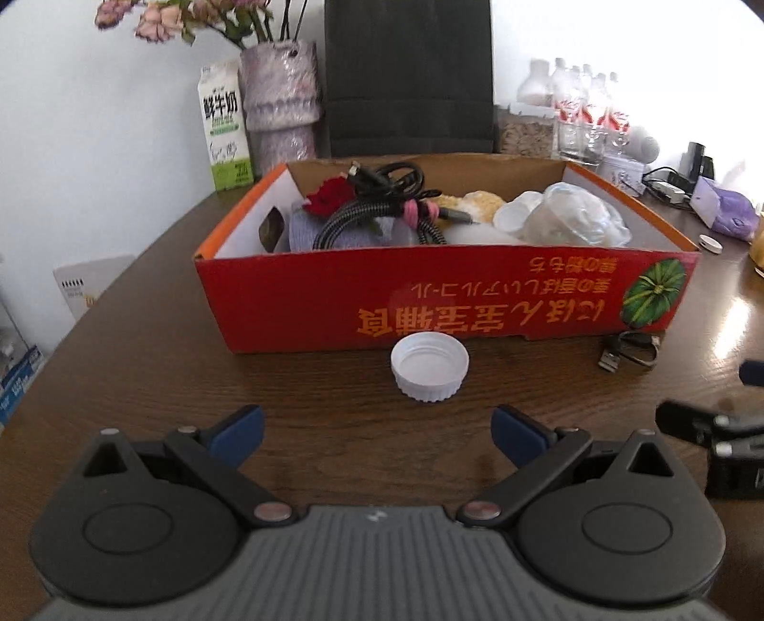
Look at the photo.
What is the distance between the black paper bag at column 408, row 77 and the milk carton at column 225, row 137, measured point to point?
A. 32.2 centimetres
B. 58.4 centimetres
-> A
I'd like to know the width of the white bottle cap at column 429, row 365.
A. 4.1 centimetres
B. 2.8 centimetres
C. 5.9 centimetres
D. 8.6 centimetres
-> A
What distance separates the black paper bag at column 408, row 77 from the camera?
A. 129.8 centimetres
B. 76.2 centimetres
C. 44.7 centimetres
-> C
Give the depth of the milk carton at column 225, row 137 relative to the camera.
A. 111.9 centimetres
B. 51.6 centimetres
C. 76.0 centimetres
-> B
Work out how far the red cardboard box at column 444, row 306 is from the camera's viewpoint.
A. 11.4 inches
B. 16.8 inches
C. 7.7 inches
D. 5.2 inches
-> C
